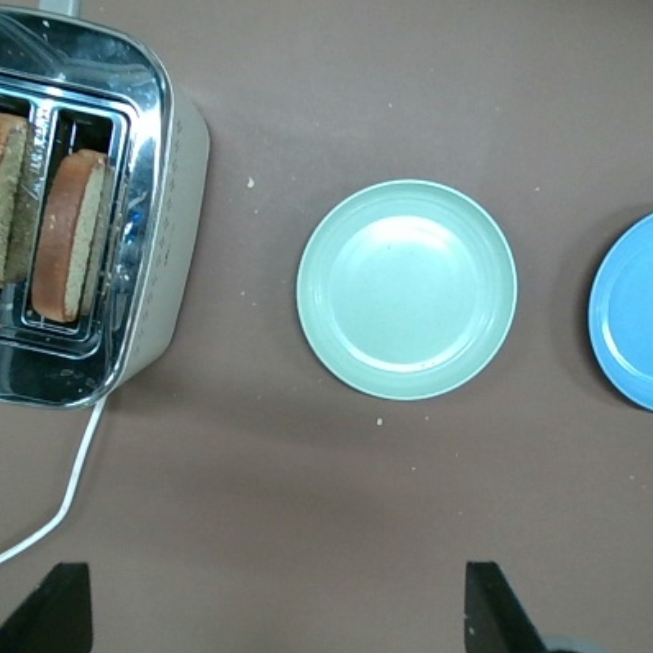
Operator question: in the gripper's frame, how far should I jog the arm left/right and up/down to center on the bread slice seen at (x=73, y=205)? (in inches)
left: 5.1, up: 4.6
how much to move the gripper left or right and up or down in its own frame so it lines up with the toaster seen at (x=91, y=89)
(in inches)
left: 5.2, up: 7.6
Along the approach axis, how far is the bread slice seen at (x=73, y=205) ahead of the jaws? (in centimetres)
20.6
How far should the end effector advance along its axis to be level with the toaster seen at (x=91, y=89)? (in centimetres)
24.4
